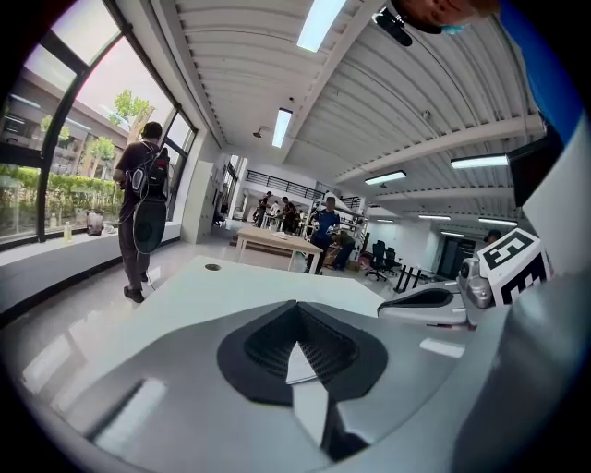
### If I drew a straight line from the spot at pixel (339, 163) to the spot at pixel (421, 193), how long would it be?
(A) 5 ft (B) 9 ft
B

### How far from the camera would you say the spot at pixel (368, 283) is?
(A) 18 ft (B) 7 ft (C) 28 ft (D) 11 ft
D

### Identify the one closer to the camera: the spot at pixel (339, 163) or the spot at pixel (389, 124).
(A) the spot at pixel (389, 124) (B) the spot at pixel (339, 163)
A

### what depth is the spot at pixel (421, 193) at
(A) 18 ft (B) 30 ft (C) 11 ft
C

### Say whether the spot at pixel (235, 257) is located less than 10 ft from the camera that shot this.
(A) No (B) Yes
B

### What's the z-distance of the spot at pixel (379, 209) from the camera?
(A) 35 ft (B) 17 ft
B

